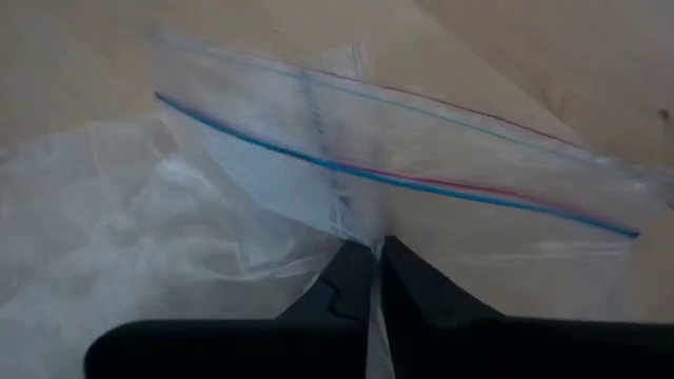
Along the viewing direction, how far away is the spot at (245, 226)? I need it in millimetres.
105 mm
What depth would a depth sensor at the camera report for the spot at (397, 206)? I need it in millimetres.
109 mm
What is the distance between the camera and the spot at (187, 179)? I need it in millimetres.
106 mm
